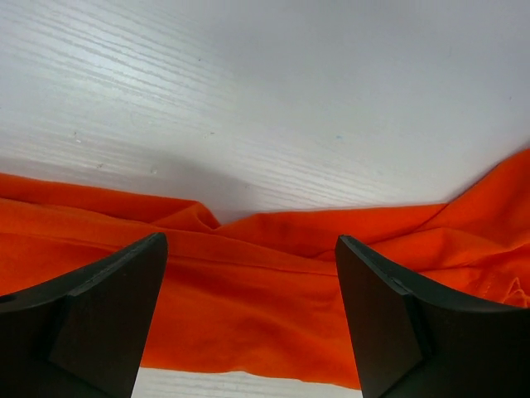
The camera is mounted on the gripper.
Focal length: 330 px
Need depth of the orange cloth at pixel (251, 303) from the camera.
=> ~22.1 cm
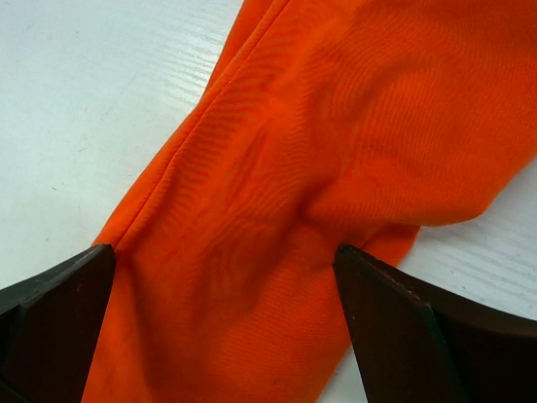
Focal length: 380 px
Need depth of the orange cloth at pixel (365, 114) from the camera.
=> ~14.1 cm
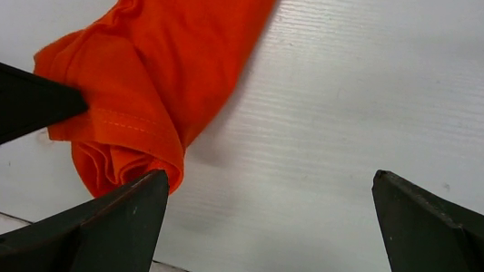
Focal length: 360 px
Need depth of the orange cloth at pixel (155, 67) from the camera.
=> ~23.1 cm
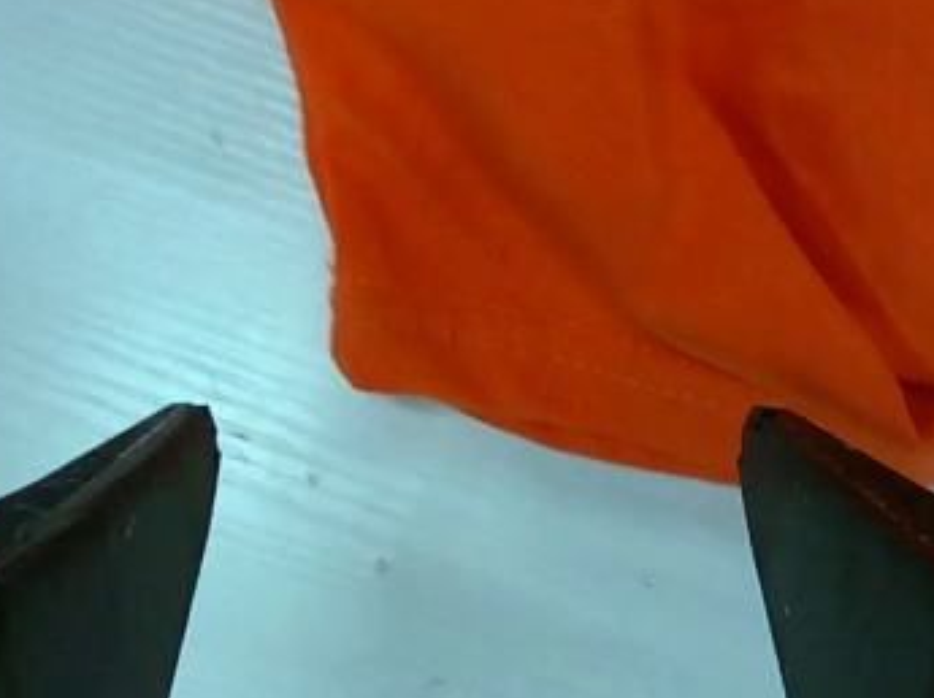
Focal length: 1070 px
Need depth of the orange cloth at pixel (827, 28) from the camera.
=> ~17.5 cm
